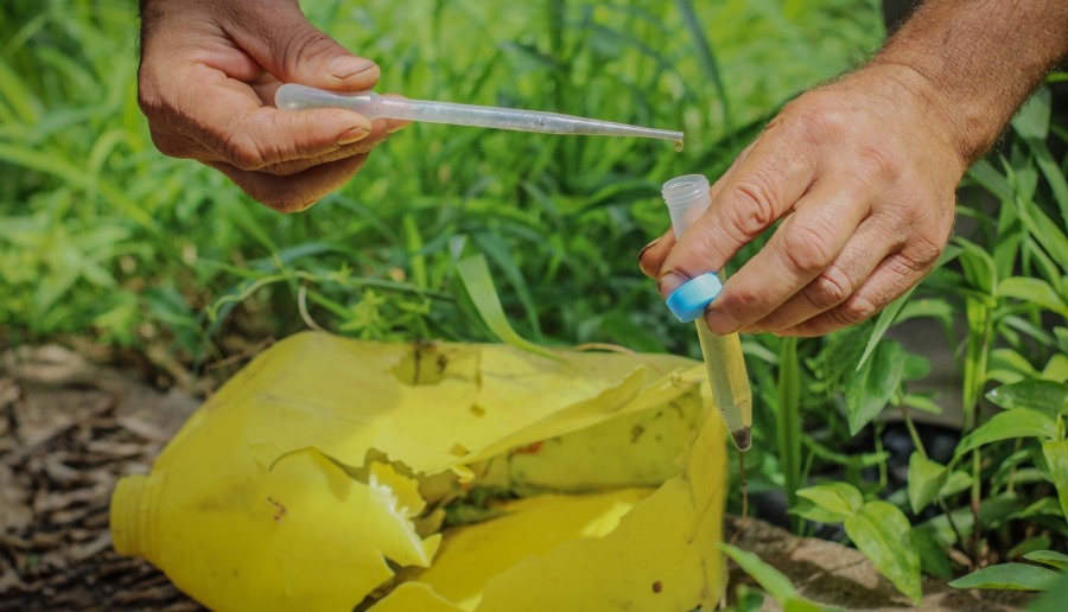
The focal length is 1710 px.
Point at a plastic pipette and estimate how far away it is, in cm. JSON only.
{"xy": [459, 115], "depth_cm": 66.9}
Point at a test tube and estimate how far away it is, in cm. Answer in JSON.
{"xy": [714, 345], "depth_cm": 64.1}
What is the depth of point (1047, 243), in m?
0.767
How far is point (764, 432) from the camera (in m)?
0.812
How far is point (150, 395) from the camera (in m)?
1.001
